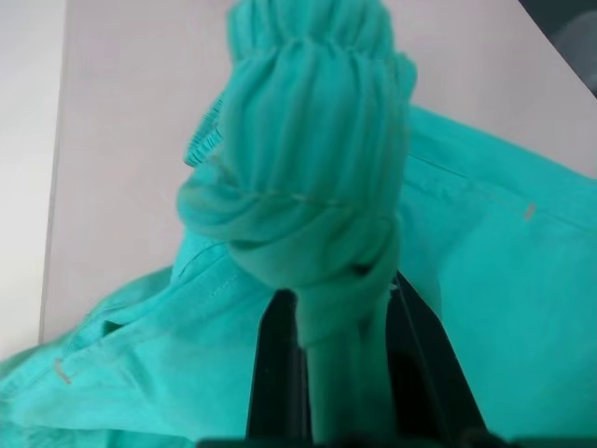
Input: Is it the case that the point at (567,217) is closer to the camera than the point at (18,210)?
Output: yes
Input: How far from the point at (16,232) is the point at (567,217)?
Output: 36.7 cm
Input: Given the point at (538,257) and the point at (16,232), return the one farther from the camera.
Output: the point at (16,232)
